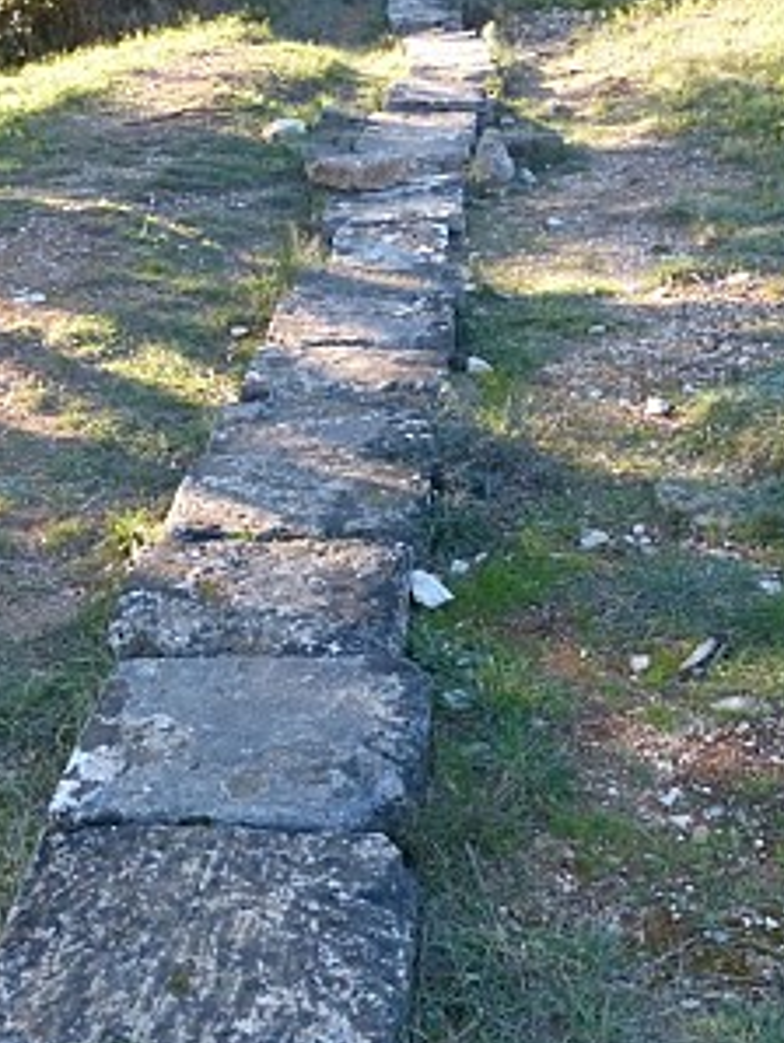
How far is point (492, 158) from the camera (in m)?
6.441
